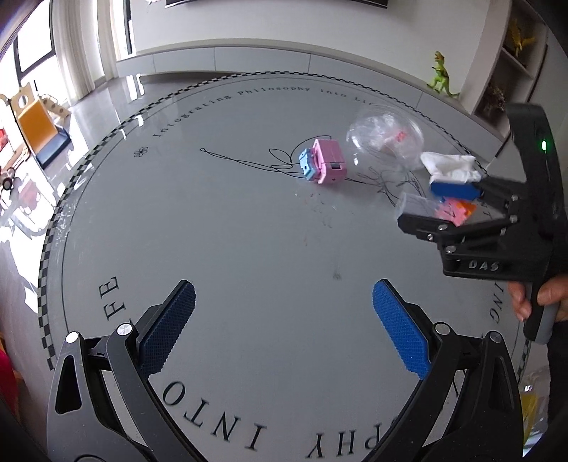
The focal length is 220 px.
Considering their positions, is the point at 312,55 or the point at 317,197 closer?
the point at 317,197

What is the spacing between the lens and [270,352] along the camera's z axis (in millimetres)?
129

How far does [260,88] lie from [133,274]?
0.38m

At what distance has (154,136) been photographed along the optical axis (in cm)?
25.1

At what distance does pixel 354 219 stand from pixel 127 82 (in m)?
2.89

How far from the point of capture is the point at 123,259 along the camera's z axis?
5.97 inches

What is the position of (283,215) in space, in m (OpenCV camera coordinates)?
(-0.002, -0.011, 0.194)

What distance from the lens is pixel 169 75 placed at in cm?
140.3

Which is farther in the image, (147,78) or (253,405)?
(147,78)

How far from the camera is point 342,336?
0.14m

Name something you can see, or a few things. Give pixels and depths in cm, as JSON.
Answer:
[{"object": "pink-and-orange scrap", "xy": [456, 210], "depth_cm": 17.9}, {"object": "round grey table", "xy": [231, 231], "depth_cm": 17.9}]

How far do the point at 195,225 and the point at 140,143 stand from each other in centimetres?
18.2

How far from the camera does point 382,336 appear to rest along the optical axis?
13.9 centimetres

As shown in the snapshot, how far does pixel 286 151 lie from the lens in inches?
9.72

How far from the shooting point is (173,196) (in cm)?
19.5

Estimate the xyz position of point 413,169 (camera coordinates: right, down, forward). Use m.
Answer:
(0.176, -0.081, 0.258)

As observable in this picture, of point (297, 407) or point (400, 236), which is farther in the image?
point (400, 236)
